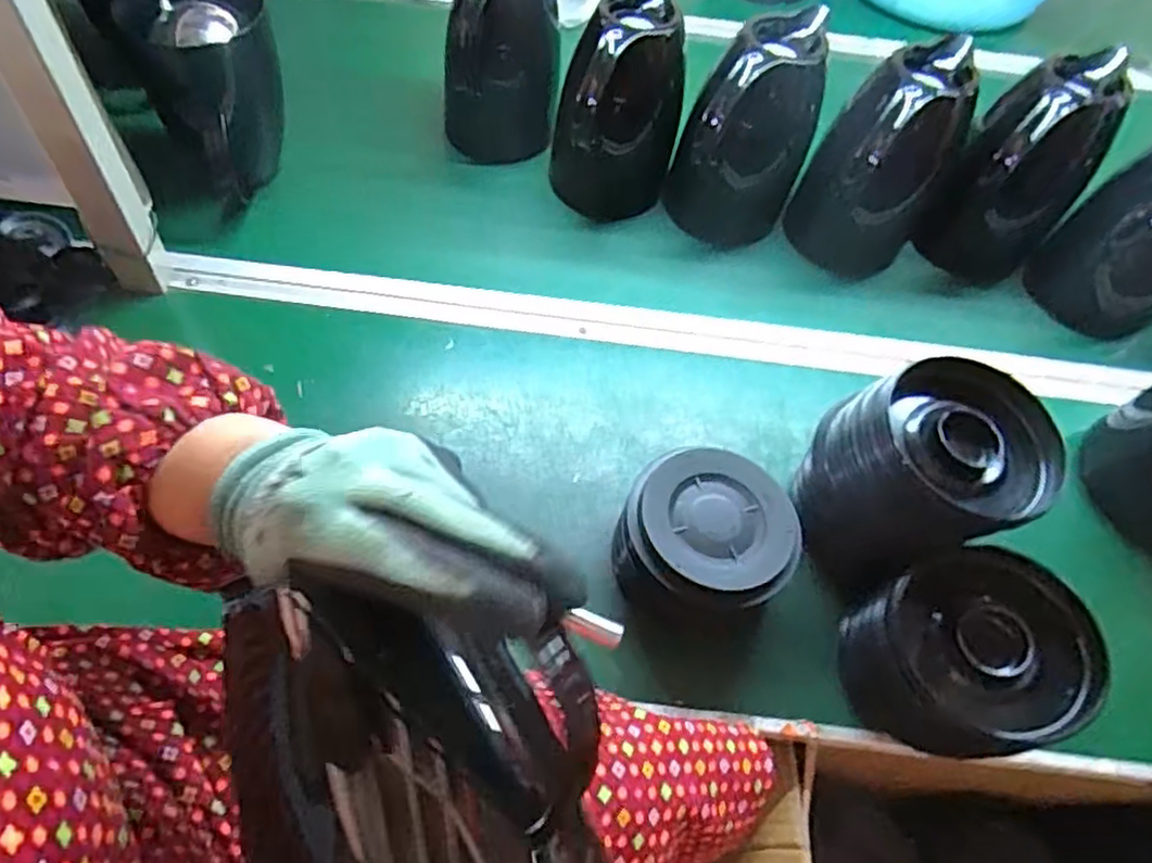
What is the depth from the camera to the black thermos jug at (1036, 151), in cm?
72.7
